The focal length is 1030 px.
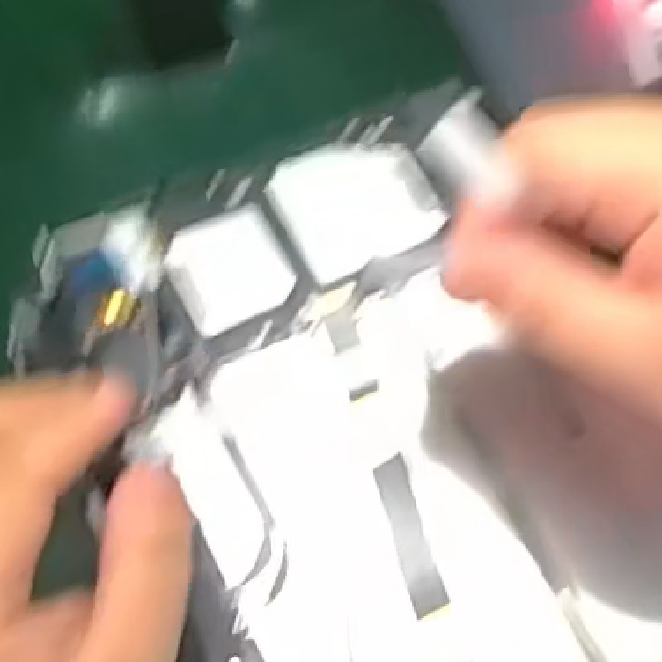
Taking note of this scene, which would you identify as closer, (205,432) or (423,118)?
(205,432)

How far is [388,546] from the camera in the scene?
27.9 centimetres

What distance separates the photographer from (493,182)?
0.734 ft

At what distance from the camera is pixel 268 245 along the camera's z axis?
1.055ft

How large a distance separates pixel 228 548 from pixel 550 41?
232 mm

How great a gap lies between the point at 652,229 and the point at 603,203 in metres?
0.012

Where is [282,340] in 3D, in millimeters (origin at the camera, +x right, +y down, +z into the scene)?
(-13, 3, 303)

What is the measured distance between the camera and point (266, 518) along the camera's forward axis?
0.931 feet

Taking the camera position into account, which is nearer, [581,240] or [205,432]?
[581,240]

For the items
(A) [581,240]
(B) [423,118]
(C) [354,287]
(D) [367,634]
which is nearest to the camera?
(A) [581,240]

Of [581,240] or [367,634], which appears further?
[367,634]

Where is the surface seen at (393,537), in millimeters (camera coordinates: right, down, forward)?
(17, 56, 280)

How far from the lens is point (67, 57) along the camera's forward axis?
966 millimetres

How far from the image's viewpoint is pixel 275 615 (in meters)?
0.271

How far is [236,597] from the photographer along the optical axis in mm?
274

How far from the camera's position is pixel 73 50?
0.966 metres

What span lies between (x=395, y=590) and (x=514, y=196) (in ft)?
0.371

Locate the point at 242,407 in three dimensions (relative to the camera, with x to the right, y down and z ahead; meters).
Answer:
(-0.024, 0.022, 0.295)

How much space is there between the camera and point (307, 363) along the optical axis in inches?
11.79

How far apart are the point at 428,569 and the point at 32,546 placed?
0.099m

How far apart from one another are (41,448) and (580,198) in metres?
0.139

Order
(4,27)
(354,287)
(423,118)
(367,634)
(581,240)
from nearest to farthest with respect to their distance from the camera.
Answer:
(581,240) < (367,634) < (354,287) < (423,118) < (4,27)
